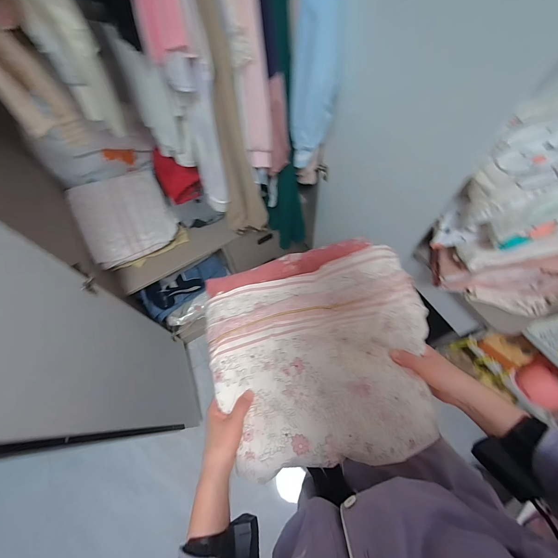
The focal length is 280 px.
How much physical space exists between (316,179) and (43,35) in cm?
69.2

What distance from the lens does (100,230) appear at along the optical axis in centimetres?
99.5

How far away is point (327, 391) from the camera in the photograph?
420 mm

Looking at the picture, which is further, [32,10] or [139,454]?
[139,454]

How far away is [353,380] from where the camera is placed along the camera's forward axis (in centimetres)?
39.5

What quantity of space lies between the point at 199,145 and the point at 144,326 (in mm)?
685

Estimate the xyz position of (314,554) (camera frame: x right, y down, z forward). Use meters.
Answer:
(0.036, 0.276, 0.276)

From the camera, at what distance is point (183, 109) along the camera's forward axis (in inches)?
26.93

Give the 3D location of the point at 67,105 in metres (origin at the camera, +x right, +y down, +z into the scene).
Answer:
(-0.473, -0.388, 0.622)

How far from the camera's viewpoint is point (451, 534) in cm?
25.0

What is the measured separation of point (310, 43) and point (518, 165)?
0.44 metres

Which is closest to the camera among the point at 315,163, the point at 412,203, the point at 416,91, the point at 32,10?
the point at 32,10

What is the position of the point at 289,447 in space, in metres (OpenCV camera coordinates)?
(0.016, 0.252, 0.411)

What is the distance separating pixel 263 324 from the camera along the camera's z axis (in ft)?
1.41

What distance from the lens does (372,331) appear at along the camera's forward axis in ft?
1.29

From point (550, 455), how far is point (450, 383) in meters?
0.12

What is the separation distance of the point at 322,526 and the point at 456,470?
0.33 metres

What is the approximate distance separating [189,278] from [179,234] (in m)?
0.24

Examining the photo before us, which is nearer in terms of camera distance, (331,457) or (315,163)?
(331,457)

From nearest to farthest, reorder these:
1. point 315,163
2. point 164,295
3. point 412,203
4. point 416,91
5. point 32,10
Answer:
1. point 32,10
2. point 416,91
3. point 412,203
4. point 315,163
5. point 164,295

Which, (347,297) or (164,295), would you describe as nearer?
(347,297)

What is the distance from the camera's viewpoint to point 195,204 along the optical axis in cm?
105.5

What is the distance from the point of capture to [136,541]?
1126 mm
